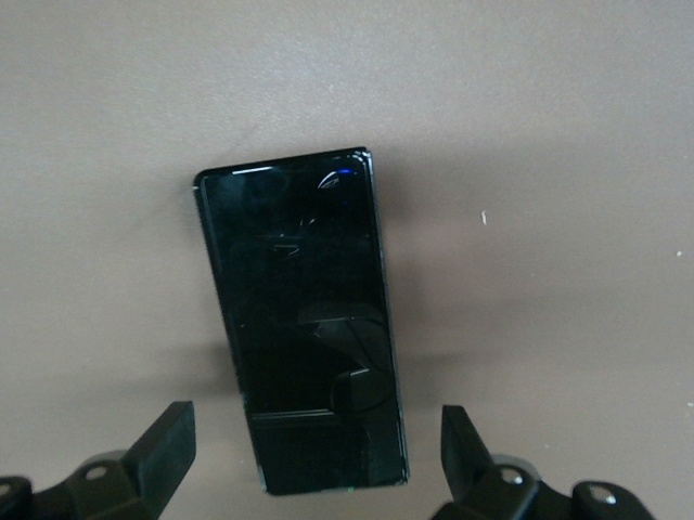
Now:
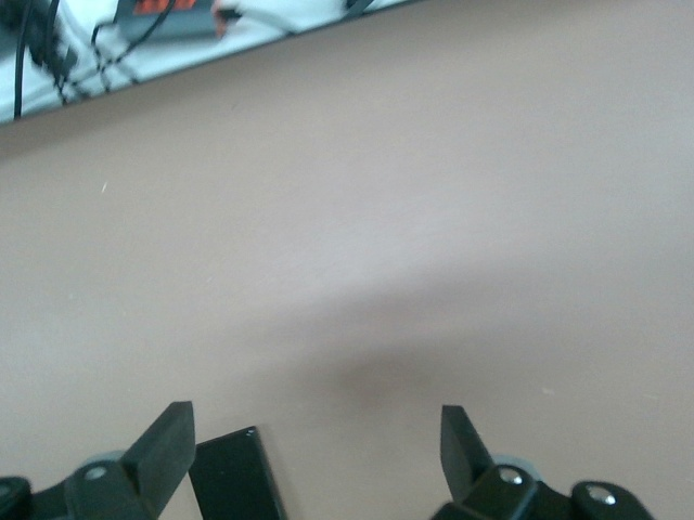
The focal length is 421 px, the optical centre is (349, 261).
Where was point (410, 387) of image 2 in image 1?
[175, 175]
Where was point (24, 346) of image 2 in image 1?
out of view
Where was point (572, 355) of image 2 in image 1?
[533, 152]
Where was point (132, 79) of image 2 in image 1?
out of view
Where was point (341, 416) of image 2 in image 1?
[24, 221]
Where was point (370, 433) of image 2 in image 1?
[89, 263]
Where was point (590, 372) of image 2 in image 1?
[561, 192]
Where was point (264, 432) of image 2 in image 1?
out of view
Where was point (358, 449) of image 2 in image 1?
[65, 290]
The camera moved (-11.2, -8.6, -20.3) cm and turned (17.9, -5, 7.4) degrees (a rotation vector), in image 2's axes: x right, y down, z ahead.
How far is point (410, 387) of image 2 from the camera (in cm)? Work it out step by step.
Match in image 1: (175, 175)
Lens distortion: small
With the camera's turn undone = (175, 175) rotated by (-17.9, 5, -7.4) degrees = (217, 328)
Disparity in x = 217 - 410 = -193 px
Pixels from centre = 217 - 349 = -132 px
Depth = (focal length * move right - pixels from centre * move ahead) / disparity = (421 * (-11.2) - (-132) * (-20.3)) / (-193) = (-4715.2 - 2679.6) / (-193) = -7394.8 / (-193) = 38.3 cm
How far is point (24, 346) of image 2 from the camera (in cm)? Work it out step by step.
Match in image 1: out of view, so can't triangulate
Estimated depth ~ 40.6 cm
